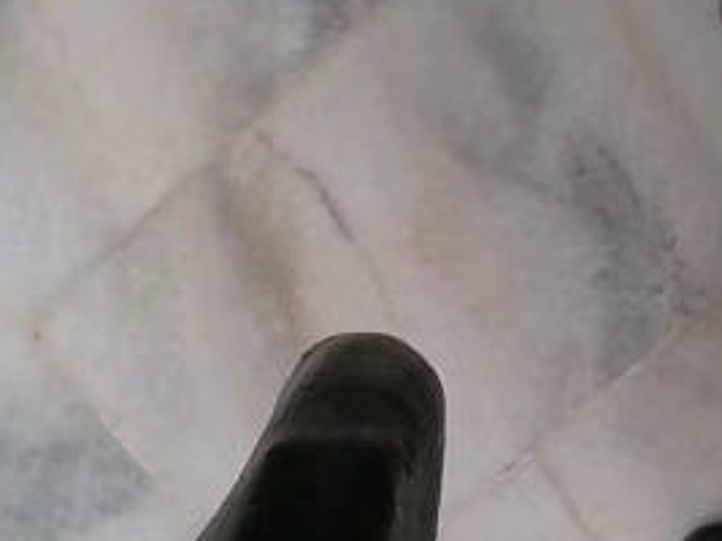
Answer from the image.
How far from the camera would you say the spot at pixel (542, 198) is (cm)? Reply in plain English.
The depth of the spot at pixel (542, 198) is 67.0 cm.
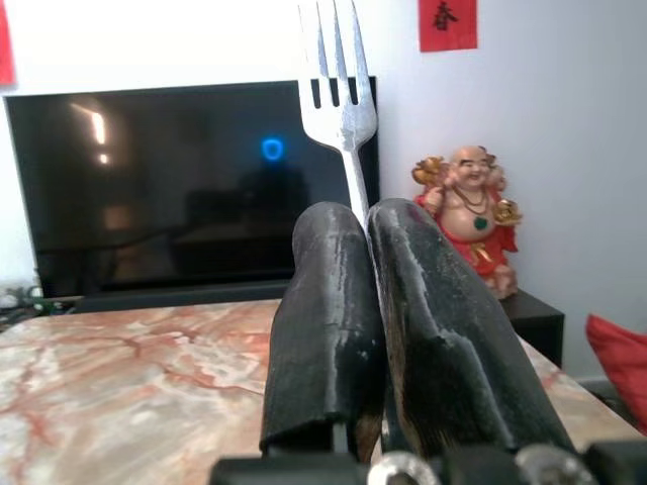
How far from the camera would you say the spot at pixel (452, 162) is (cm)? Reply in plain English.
The depth of the spot at pixel (452, 162) is 120.7 cm.
